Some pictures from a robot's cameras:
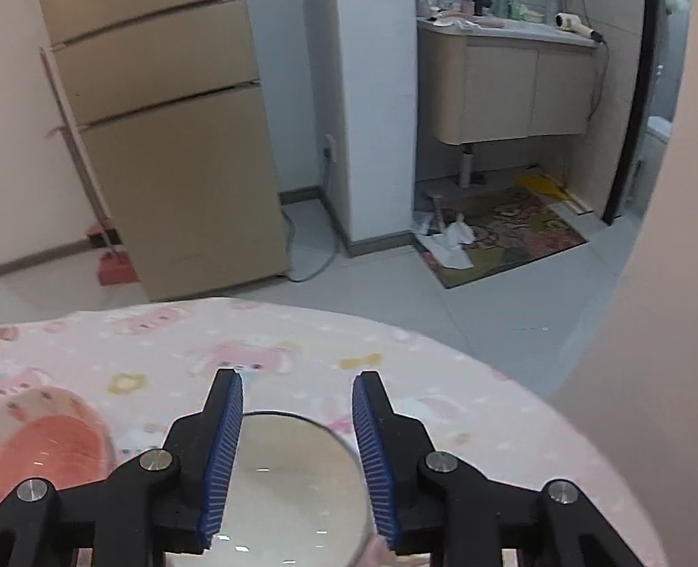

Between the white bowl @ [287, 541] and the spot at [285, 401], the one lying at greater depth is the spot at [285, 401].
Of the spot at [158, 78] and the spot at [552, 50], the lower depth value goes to the spot at [158, 78].
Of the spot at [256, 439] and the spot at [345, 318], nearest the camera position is the spot at [256, 439].
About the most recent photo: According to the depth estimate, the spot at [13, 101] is 108 centimetres from the camera.
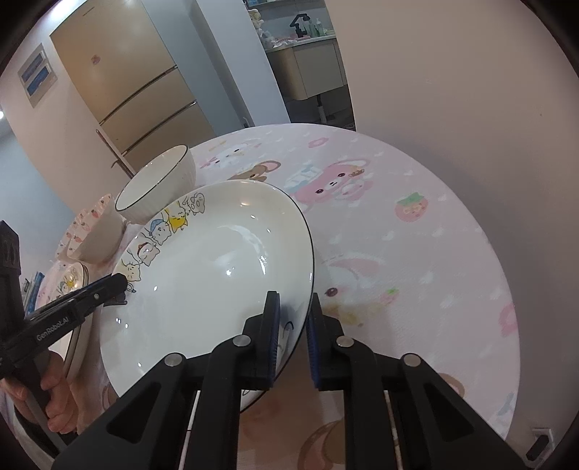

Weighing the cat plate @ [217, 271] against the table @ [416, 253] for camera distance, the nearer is the table.
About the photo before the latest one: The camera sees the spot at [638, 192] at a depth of 177 centimetres.
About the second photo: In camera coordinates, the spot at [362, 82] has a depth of 32 centimetres.
